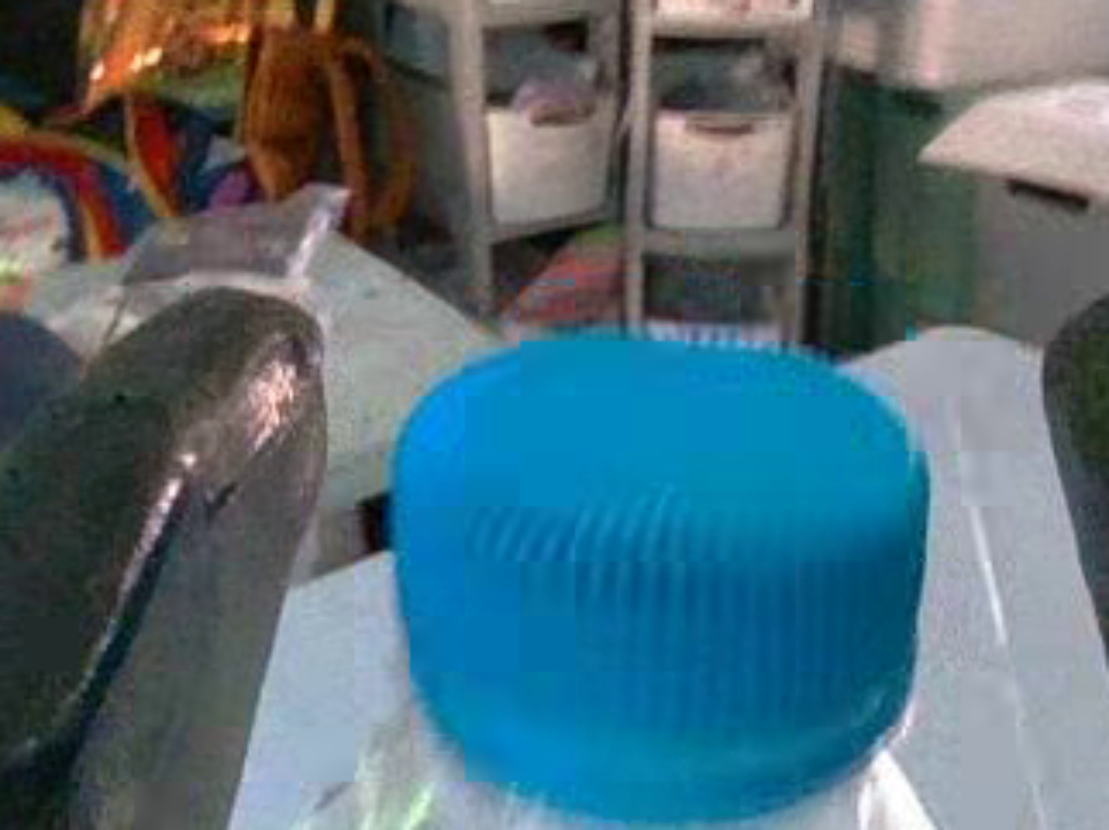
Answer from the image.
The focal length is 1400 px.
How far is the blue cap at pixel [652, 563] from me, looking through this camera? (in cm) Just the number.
6.9

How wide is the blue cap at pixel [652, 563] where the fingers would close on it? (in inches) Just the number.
1.1

